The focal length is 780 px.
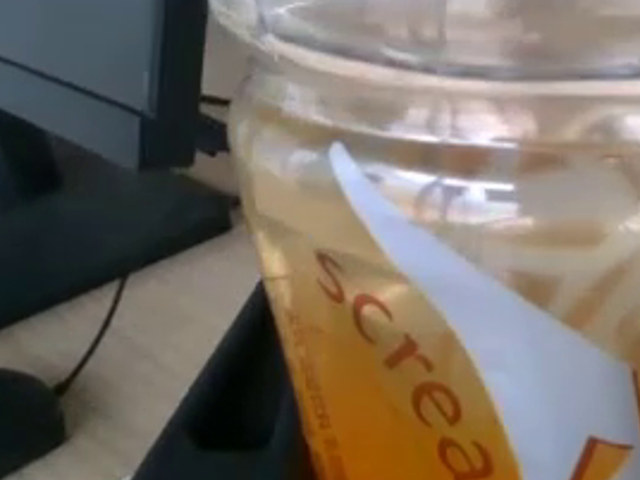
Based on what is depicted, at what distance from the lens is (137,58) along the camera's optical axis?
8.10 inches

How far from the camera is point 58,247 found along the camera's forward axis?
38.5 centimetres

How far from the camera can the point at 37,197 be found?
433mm

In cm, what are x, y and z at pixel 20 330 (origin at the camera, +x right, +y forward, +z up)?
(-11.8, 34.9, -3.7)

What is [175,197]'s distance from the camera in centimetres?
41.6

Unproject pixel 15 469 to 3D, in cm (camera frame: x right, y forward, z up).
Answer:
(-9.5, 27.5, -7.4)

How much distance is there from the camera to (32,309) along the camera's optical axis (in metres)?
0.354

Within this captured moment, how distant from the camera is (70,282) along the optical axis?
362 mm

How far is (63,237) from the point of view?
0.393 m

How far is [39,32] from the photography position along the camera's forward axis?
0.776 feet

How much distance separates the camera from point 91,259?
0.374 meters

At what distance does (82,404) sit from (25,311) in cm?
6.9

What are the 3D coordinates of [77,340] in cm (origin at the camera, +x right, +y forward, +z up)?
(-9.3, 33.7, -4.0)
